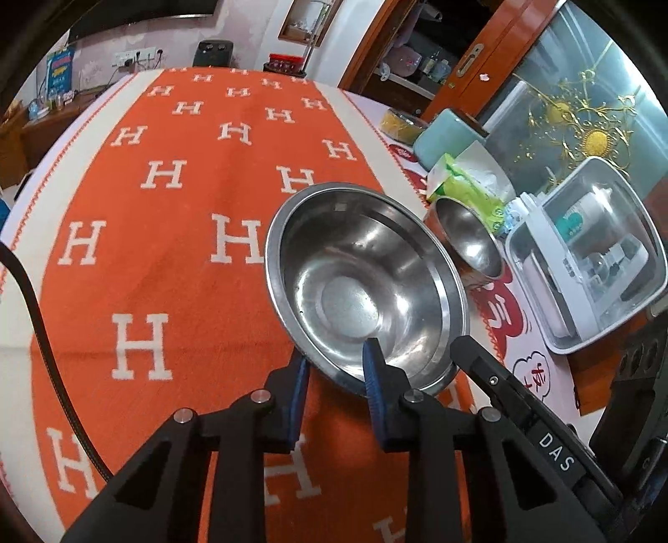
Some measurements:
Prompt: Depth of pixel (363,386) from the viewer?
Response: 11.3 cm

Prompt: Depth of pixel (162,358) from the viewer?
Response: 13.1 cm

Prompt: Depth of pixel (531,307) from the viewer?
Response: 35.1 cm

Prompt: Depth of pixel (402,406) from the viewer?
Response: 7.7 cm

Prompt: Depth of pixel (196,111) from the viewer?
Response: 27.0 cm

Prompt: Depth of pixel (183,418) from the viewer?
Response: 6.3 cm

